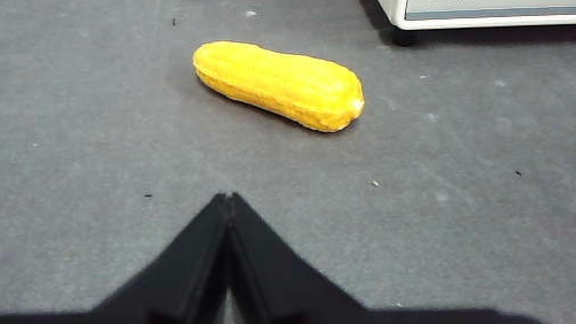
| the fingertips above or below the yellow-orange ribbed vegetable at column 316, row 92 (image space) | below |
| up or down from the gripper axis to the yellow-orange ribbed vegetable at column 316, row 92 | down |
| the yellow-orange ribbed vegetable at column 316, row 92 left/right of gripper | right |
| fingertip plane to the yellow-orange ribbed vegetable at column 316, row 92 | 20.4 cm |
